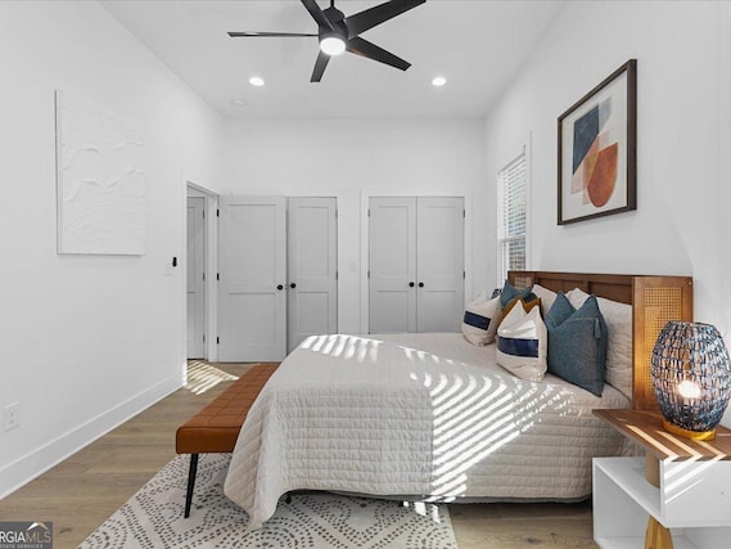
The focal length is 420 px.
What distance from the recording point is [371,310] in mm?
4966

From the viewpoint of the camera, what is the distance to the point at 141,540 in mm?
1774

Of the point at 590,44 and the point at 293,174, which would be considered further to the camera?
the point at 293,174

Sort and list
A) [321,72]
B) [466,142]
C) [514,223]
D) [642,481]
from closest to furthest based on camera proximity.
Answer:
1. [642,481]
2. [321,72]
3. [514,223]
4. [466,142]

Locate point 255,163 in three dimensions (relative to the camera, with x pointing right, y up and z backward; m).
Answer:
(-1.28, 1.29, -4.98)

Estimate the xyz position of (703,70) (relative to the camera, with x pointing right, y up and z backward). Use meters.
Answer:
(1.30, 0.79, -1.58)

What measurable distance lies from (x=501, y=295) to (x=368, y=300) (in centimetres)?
215

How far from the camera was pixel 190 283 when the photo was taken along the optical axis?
507 cm

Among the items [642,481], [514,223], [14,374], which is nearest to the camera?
[642,481]

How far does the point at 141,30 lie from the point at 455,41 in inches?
91.5

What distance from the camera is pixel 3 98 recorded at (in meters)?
2.15

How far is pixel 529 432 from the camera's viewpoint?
1816 mm

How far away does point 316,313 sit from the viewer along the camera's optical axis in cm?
500

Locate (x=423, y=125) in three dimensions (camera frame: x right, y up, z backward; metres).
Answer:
(0.68, 1.73, -4.89)

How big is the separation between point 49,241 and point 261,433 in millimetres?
1730

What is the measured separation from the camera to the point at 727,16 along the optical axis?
4.77 ft

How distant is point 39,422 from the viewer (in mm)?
2381

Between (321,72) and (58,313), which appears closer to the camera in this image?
(58,313)

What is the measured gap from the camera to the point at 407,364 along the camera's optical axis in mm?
2231

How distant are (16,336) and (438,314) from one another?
149 inches

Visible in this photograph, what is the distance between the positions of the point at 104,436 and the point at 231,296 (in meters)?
2.22

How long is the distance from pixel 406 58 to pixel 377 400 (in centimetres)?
289

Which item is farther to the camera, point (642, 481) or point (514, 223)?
point (514, 223)
